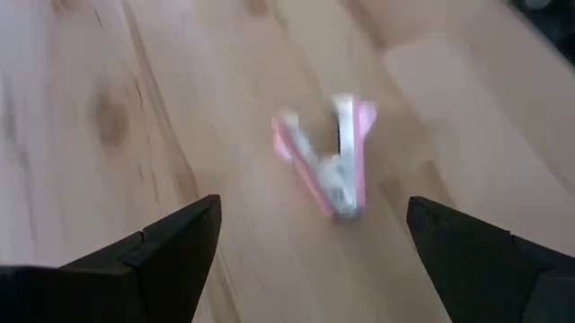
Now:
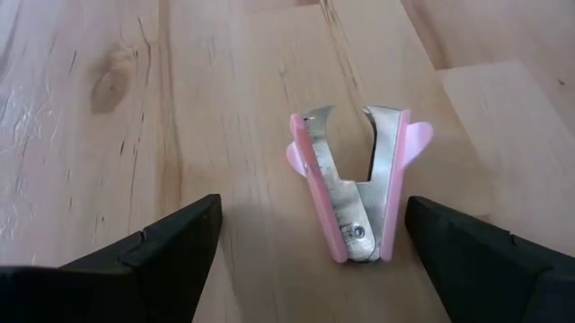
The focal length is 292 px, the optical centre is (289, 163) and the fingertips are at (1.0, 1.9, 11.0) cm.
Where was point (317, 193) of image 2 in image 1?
[302, 170]
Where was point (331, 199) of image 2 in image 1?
[314, 173]
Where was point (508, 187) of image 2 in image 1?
[445, 140]
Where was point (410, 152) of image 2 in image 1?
[364, 126]
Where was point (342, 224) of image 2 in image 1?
[326, 190]
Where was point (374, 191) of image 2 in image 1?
[344, 160]
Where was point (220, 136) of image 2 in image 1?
[216, 143]
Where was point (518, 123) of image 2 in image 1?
[445, 87]
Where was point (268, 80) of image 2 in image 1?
[242, 89]
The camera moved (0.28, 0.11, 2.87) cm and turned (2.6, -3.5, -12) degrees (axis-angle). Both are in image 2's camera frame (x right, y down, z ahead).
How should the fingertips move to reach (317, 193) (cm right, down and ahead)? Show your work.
In image 1: (302, 170)
Lens distortion: small
Without the rotation = (302, 170) rotated by (-2.6, 3.5, 12) degrees = (317, 188)
Disparity in y = 188 - 193 = -5 px, too small to triangulate
Depth ≈ 9.5 cm
Right of the camera = (x - centre x) · depth / focal length = (317 - 289) · 9.5 / 292 = 0.9 cm
Down from the camera = (y - centre y) · depth / focal length = (193 - 163) · 9.5 / 292 = 1.0 cm
Offset = (right, down, depth) - fingertips = (0.9, 1.0, 9.5) - (1.0, 1.9, 11.0) = (-0.1, -0.9, -1.5) cm
Between the fingers? maybe
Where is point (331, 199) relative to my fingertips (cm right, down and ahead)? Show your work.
In image 1: (314, 173)
Lens distortion: small
Without the rotation = (314, 173) rotated by (-2.6, 3.5, 12) degrees = (328, 193)
Disparity in y = 193 - 199 = -6 px, too small to triangulate
Depth ≈ 9.5 cm
Right of the camera = (x - centre x) · depth / focal length = (331 - 289) · 9.5 / 292 = 1.4 cm
Down from the camera = (y - centre y) · depth / focal length = (199 - 163) · 9.5 / 292 = 1.2 cm
Offset = (right, down, depth) - fingertips = (1.4, 1.2, 9.5) - (1.0, 1.9, 11.0) = (0.4, -0.7, -1.5) cm
Between the fingers? maybe
